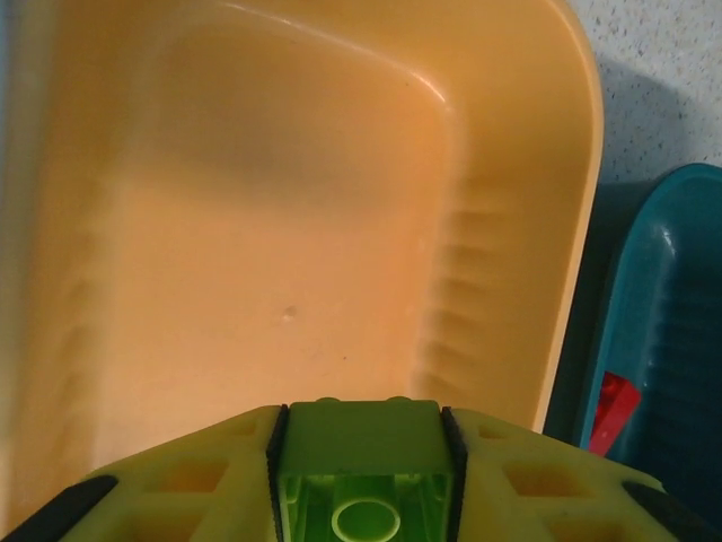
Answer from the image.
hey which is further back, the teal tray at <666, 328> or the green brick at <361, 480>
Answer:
the teal tray
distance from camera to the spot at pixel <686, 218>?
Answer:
That's 261 millimeters.
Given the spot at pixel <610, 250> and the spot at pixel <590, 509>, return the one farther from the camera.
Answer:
Probably the spot at pixel <610, 250>.
